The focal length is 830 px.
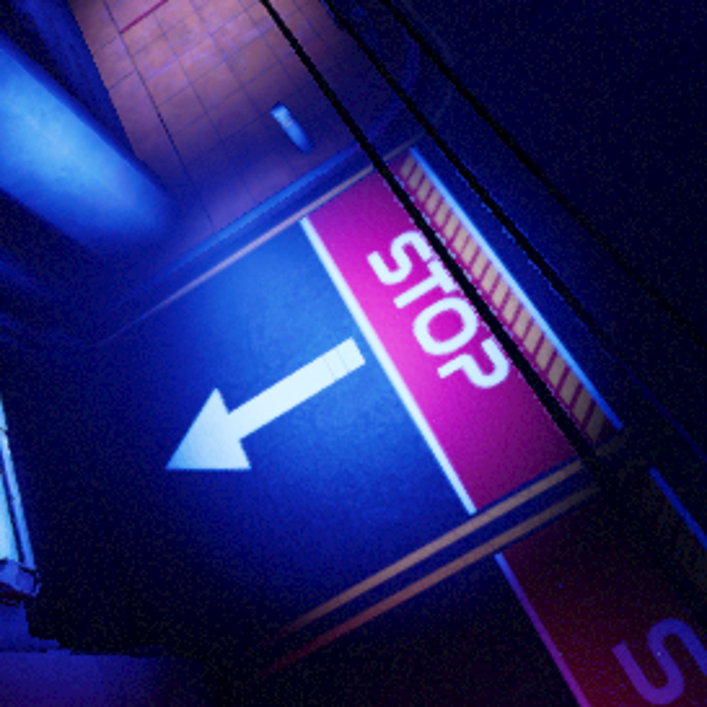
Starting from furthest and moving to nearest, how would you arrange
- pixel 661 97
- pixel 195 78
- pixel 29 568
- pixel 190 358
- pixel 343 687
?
pixel 195 78, pixel 190 358, pixel 661 97, pixel 343 687, pixel 29 568

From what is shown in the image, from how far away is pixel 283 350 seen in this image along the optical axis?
11.0m

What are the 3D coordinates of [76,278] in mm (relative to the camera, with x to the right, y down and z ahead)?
(-4248, -1152, 12184)

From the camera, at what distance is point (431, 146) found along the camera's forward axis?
11.2m

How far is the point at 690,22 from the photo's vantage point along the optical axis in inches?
414

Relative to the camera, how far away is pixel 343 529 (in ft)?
33.1

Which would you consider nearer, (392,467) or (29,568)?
(29,568)

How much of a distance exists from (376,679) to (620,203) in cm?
588

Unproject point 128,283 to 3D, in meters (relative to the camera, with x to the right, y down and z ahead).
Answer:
(-3.33, -1.04, 11.84)

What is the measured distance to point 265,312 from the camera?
11.2 meters

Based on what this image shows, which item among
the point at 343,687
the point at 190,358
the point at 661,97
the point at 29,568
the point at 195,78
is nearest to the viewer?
the point at 29,568

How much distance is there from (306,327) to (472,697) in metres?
4.35

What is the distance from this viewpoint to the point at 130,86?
1306 cm

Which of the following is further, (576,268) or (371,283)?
(371,283)

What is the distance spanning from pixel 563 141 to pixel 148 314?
6067mm

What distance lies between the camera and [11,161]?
9.15 metres

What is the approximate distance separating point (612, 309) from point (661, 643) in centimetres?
325

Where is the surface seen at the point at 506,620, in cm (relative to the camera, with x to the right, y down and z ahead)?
(141, 252, 936)

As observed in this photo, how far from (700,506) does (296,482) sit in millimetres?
4197

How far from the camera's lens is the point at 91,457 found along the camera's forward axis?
11.4 m

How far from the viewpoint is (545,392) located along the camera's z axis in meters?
2.22

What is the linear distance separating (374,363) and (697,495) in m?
3.55

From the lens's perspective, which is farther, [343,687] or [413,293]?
[413,293]
